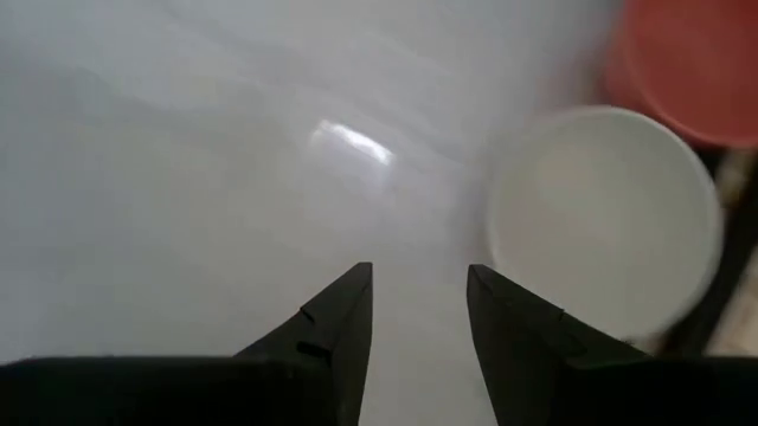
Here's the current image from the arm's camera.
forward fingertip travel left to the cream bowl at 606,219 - 7 in
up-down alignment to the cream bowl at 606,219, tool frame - 2 in down
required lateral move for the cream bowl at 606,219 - right
